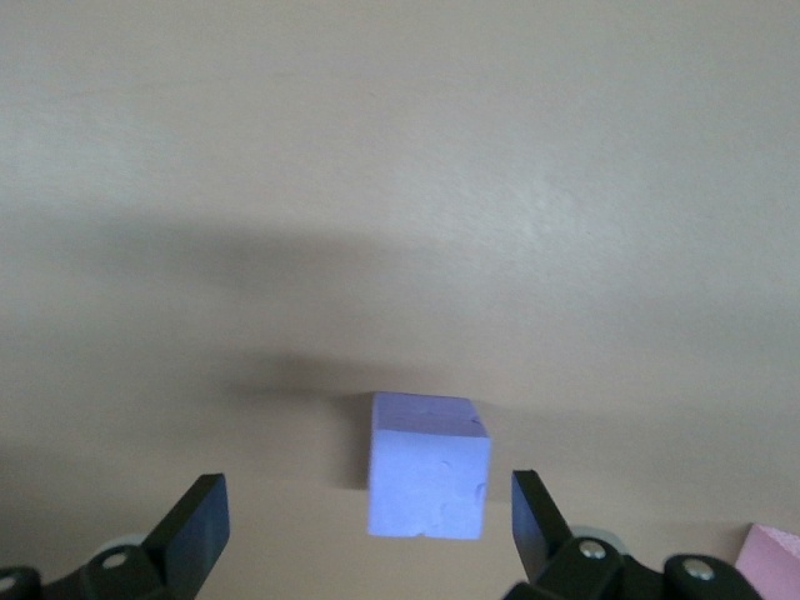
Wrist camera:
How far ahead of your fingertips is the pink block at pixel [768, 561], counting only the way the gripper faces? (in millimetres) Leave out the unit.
118
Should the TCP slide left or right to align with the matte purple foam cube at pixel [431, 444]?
right
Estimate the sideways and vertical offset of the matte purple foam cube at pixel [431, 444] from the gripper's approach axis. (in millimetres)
right 26 / down 22
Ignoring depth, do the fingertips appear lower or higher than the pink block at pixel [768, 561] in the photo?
higher
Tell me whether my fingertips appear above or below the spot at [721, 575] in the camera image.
above
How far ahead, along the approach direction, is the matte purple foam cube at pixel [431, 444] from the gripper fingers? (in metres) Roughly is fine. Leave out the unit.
0.08
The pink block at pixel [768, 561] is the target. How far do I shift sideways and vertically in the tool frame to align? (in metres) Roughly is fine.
right 0.24 / down 0.12
